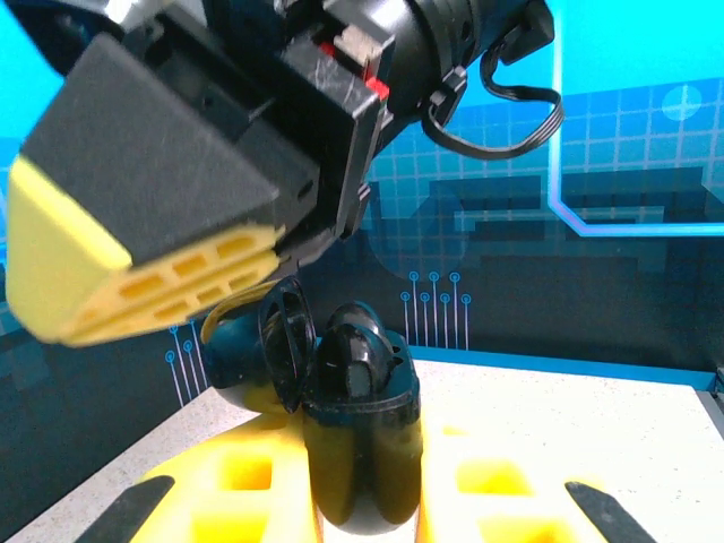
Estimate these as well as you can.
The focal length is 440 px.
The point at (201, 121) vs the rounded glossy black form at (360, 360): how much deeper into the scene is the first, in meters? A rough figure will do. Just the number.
0.03
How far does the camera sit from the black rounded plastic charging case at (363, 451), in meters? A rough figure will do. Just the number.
0.07
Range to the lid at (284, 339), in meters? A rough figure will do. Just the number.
0.08
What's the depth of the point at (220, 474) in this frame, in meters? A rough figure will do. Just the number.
0.07
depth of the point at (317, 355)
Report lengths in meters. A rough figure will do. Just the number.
0.08
